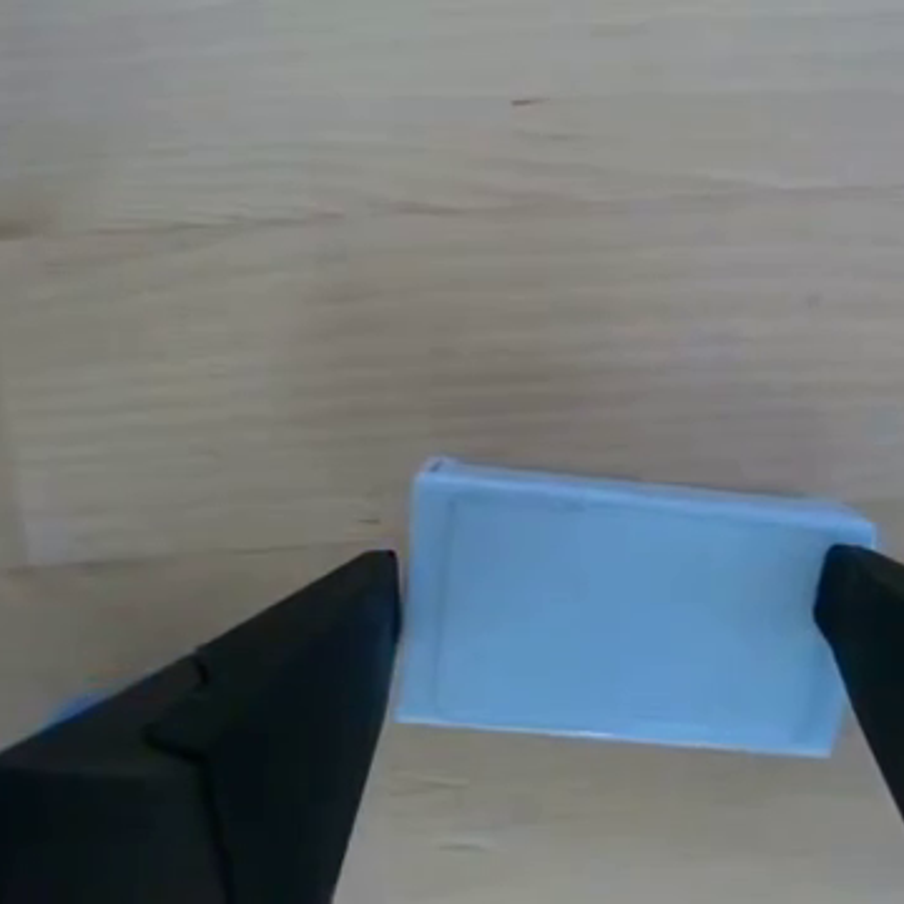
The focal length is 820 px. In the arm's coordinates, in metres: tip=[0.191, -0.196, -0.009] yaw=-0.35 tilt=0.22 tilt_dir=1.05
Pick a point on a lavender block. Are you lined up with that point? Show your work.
Lavender block: pixel (475, 603)
Spot straight below the gripper: (624, 585)
Offset right in the image ≈ -0.019 m
Offset up in the image ≈ -0.003 m
Image right, in the arm's axes = (cos(yaw), sin(yaw)) = (cos(-0.35), sin(-0.35)) = (0.939, -0.343)
Image up, in the arm's axes = (-sin(yaw), cos(yaw)) = (0.343, 0.939)
Move = offset right · image right + offset up · image up = -0.019 · (0.939, -0.343) + (-0.003) · (0.343, 0.939) = (-0.019, 0.004) m
New position = tip + move = (0.191, -0.196) + (-0.019, 0.004) = (0.172, -0.192) m
Length of the move = √((-0.019)² + 0.004²) = 0.019 m
Lined up (within 0.02 m)? 0.019 < 0.02, so yes
